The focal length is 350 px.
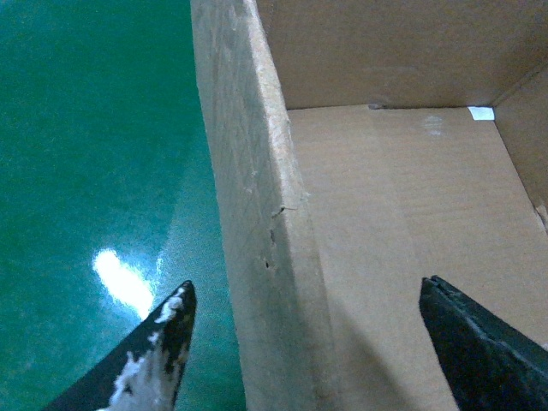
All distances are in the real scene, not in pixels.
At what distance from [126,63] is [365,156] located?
0.771ft

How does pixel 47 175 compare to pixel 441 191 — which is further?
pixel 441 191

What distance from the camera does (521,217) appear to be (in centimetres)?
32.6

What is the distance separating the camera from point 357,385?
218 millimetres

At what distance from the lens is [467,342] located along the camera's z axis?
0.08m

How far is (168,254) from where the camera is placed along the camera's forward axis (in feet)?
0.82

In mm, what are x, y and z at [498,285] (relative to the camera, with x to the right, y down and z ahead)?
(184, 61, 293)

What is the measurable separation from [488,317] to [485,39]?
0.27 metres

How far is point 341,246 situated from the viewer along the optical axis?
10.68 inches

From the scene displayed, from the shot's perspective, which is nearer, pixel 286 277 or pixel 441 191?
pixel 286 277

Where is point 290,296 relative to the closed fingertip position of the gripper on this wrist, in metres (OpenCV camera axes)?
(-0.007, -0.005, -0.026)

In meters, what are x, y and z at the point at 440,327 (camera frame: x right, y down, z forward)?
(0.042, 0.030, 0.091)

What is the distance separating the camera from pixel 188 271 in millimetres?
287

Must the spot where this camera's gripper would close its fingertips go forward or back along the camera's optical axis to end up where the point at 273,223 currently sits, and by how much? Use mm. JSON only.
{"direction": "back", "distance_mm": 21}

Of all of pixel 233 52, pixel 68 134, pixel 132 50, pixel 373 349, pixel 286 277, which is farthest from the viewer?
pixel 132 50

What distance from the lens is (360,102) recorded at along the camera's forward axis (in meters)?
0.33

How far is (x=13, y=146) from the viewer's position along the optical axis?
27.4 centimetres

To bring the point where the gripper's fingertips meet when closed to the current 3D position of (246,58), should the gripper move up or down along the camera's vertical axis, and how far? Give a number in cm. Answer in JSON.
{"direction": "up", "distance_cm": 6.6}

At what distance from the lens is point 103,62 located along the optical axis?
0.31 meters

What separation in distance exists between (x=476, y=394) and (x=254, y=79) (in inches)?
3.68

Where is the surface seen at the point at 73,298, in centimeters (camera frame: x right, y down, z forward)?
(-14.2, 5.7, 23.3)

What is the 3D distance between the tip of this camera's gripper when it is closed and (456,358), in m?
0.04

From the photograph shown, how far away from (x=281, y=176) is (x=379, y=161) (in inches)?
10.19

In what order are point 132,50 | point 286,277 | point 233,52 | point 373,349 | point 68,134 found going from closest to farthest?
point 286,277 < point 233,52 < point 373,349 < point 68,134 < point 132,50

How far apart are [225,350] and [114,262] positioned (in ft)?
0.33

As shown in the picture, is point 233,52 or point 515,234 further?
point 515,234

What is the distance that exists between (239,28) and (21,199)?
0.25m
